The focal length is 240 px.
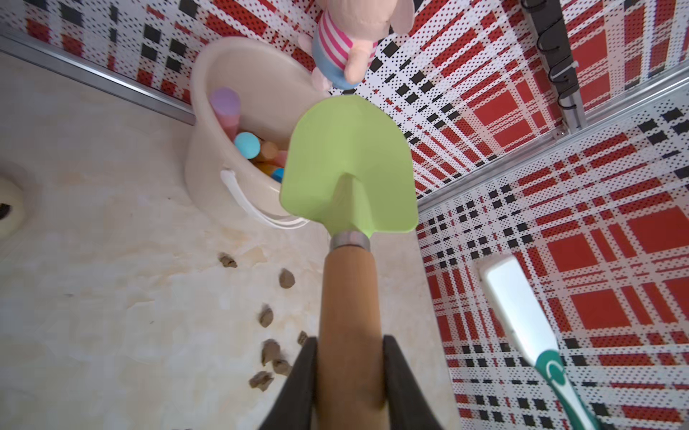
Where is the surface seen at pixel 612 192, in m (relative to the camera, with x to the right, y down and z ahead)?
(0.571, -0.040, 0.522)

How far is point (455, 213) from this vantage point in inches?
30.66

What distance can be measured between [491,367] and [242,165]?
74.0 centimetres

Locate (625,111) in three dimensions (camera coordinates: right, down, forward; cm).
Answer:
(59.5, -20.4, 51.7)

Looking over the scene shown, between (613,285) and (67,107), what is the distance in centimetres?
95.1

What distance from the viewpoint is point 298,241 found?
0.461 meters

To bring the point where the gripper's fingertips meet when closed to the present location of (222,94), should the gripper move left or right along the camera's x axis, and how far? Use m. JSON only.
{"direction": "left", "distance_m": 0.119}

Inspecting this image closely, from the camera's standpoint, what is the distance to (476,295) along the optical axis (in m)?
0.683

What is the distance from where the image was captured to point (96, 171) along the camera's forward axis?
299mm

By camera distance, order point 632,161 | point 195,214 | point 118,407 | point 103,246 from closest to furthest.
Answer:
1. point 118,407
2. point 103,246
3. point 195,214
4. point 632,161

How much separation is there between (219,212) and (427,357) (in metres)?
0.559

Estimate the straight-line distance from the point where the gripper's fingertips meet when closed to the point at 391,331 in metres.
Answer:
0.497

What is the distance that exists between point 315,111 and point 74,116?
0.365m

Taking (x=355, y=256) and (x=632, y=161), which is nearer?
(x=355, y=256)

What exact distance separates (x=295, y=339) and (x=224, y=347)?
0.107 meters

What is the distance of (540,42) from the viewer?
35.4cm

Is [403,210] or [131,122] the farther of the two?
[131,122]

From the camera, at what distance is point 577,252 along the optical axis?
54.3cm

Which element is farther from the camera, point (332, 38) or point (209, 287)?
point (209, 287)

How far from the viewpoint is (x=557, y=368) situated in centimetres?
20.7

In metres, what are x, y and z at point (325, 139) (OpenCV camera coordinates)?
(-0.013, -0.039, 0.140)

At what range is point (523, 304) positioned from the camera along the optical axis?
211 mm

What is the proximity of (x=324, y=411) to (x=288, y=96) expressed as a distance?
372mm

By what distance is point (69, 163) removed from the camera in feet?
0.933

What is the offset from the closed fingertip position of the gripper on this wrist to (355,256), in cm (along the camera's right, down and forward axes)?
(0.3, -3.4, 0.3)

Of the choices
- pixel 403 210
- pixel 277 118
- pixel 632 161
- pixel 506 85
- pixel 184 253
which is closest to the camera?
pixel 403 210

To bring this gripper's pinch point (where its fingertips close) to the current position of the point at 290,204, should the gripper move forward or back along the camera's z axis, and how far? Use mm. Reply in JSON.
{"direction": "forward", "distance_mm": 30}
